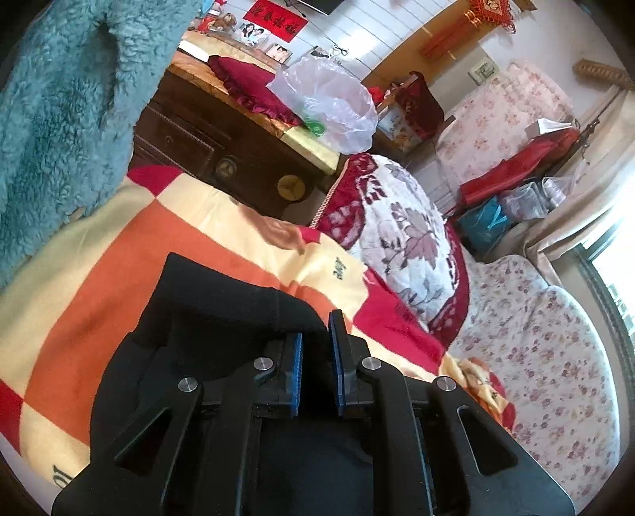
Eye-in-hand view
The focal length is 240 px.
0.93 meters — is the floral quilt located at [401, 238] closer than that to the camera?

Yes

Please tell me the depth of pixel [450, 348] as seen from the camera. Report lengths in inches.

23.6 inches

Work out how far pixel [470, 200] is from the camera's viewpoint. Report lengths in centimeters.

87.9 centimeters

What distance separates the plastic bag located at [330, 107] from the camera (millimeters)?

578 millimeters

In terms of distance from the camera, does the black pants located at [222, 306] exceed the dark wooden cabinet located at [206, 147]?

No

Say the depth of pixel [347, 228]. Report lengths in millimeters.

461 millimeters

